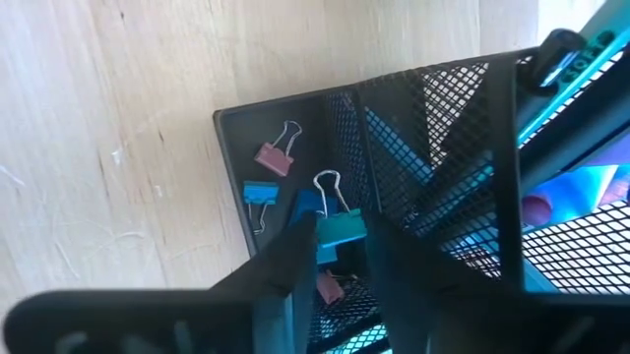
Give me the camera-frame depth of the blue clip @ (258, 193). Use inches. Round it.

6 inches

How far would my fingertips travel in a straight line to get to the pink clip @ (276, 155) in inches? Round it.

2 inches

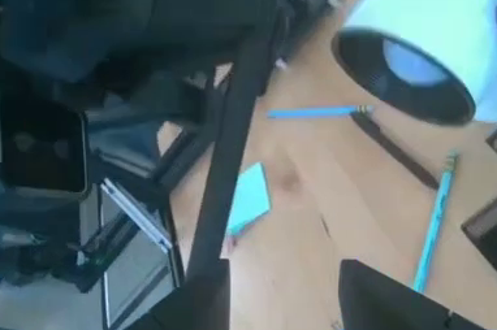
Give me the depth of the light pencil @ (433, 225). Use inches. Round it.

14 inches

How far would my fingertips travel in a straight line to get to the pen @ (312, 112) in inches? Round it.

17 inches

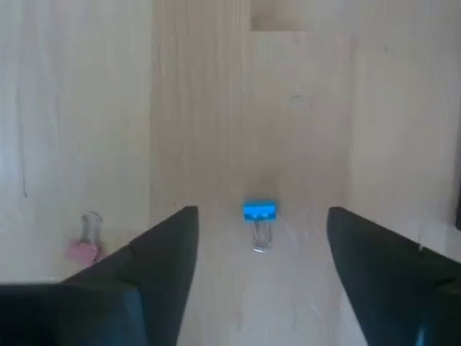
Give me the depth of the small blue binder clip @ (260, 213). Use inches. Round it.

5 inches

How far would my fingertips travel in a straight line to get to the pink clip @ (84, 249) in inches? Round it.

4 inches

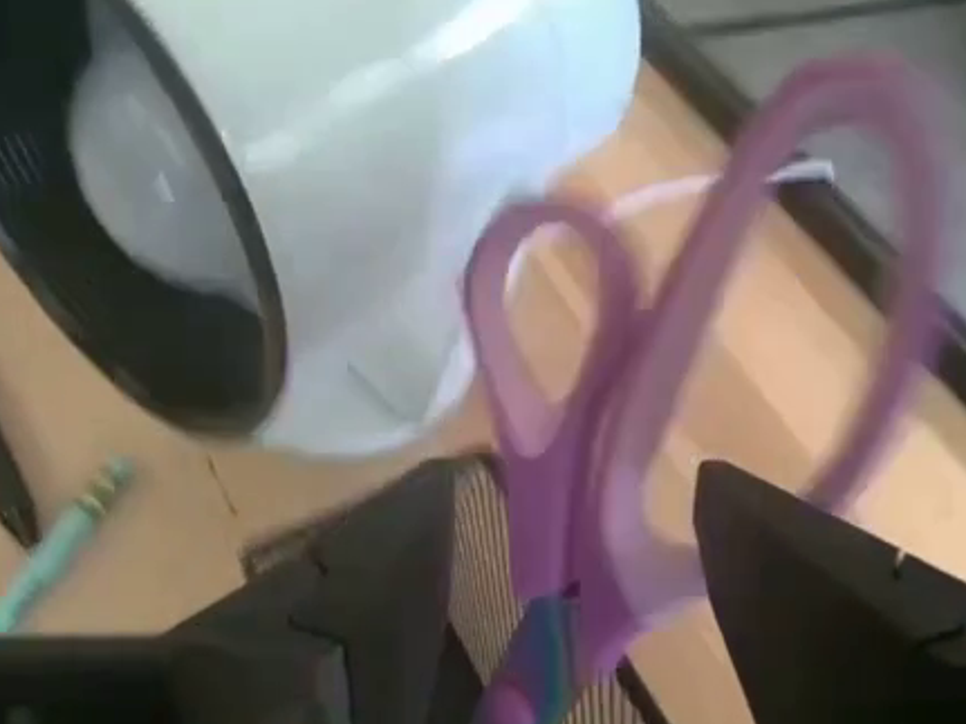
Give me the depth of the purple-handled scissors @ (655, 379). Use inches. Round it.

4 inches

